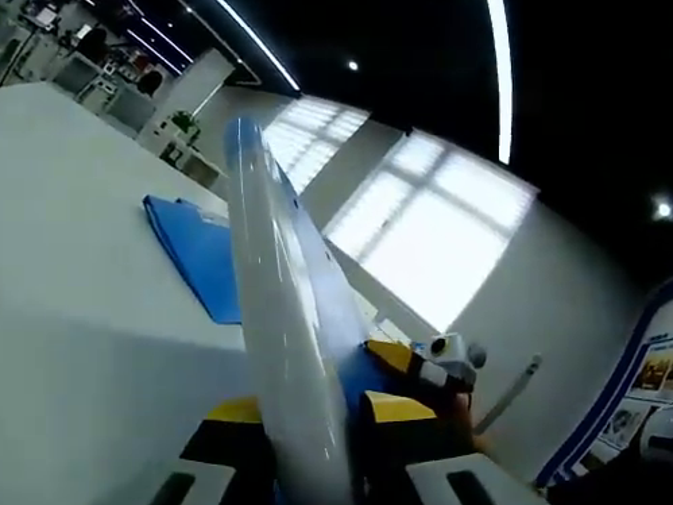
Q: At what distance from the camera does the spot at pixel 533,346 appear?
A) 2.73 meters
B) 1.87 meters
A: B)
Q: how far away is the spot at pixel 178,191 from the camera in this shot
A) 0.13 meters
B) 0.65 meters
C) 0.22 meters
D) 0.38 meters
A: B)
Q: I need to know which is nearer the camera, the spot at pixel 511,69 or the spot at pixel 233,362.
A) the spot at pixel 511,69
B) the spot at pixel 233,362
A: B)
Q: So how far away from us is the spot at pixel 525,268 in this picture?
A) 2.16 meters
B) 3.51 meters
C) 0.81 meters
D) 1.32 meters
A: A)
